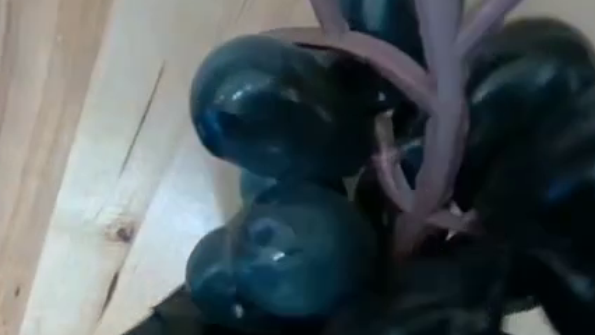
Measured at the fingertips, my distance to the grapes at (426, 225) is 4.7 cm.
